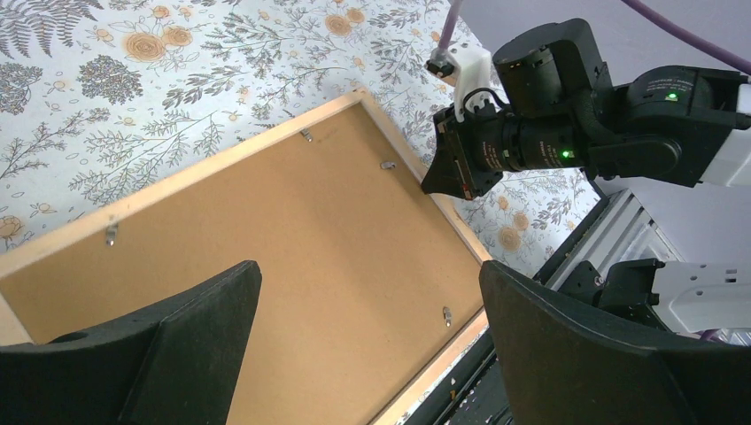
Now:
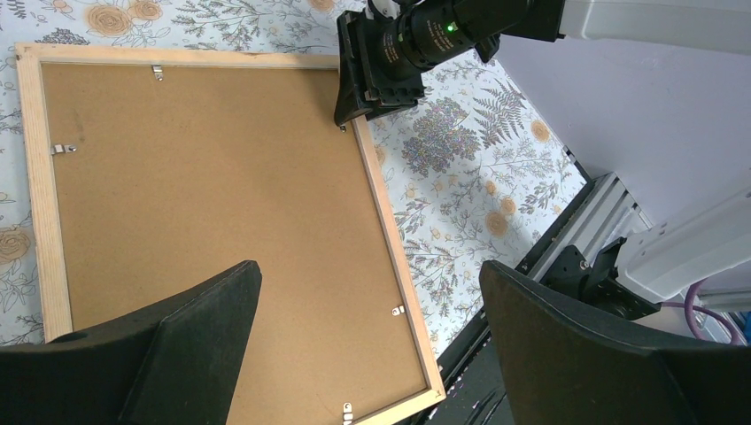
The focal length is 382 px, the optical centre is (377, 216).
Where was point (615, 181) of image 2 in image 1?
[630, 197]
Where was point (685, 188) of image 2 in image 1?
[702, 204]
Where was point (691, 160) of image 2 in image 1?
hidden
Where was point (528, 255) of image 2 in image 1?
[541, 270]
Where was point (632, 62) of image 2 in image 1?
hidden
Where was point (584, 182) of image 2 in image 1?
[598, 199]
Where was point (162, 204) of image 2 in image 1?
[187, 216]
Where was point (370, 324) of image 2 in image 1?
[383, 335]
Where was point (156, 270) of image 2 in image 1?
[180, 278]
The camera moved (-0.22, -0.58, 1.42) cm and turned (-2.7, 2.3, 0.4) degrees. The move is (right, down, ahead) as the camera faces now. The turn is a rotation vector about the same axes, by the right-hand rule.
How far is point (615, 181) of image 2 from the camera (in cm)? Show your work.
In image 1: (630, 197)
Lens distortion: small
Without the rotation = (630, 197) rotated by (2.7, -2.3, -0.4) degrees = (609, 178)
Disparity in x = 609 - 615 = -6 px, too small to triangulate
Depth by eye ~ 69.9 cm
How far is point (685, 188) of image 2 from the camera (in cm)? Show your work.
In image 1: (702, 204)
Lens distortion: small
Without the rotation = (702, 204) rotated by (2.7, -2.3, -0.4) degrees = (677, 184)
Disparity in x = 677 - 685 = -8 px, too small to triangulate
Depth by eye ~ 64.2 cm
